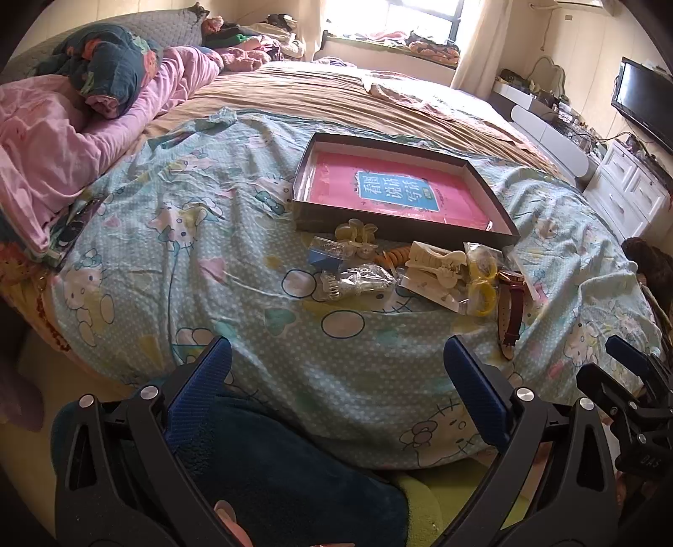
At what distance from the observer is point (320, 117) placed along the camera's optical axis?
1.907ft

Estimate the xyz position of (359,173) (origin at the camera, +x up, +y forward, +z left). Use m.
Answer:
(0.155, 0.398, -0.038)

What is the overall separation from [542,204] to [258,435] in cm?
64.9

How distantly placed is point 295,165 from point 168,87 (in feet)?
2.067

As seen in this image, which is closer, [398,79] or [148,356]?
[148,356]

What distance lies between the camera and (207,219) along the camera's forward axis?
28.2cm

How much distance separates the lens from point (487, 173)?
18.95 inches

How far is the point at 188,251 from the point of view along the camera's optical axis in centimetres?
25.3

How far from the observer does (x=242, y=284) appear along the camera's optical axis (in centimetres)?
23.7

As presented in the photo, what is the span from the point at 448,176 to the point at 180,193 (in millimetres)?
464

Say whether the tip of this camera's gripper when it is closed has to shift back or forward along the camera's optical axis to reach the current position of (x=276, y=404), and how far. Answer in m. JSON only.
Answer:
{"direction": "forward", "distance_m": 0.065}

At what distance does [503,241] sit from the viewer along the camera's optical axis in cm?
29.1

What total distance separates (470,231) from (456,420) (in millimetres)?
212

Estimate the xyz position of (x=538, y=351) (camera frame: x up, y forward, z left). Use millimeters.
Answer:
(-92, 215, -227)

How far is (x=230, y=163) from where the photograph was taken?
394mm

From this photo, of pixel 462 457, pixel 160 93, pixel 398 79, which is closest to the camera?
pixel 462 457

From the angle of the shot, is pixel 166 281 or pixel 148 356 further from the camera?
pixel 166 281

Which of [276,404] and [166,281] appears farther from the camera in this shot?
[166,281]

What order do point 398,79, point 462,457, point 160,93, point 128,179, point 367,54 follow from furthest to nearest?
point 367,54, point 398,79, point 160,93, point 128,179, point 462,457

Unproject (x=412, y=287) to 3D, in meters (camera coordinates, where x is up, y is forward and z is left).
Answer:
(-0.018, 0.243, -0.073)

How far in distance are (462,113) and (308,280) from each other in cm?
107.4

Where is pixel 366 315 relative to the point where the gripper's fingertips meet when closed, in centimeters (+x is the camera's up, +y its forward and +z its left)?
(-0.6, 9.5, -2.7)

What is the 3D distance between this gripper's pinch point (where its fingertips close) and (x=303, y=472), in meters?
0.107

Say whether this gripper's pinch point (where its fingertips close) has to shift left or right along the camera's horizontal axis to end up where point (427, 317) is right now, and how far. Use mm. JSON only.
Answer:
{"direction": "right", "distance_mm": 86}

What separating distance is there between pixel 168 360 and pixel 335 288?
0.174 m

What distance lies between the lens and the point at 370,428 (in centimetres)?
19.2

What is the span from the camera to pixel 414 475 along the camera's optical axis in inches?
7.68
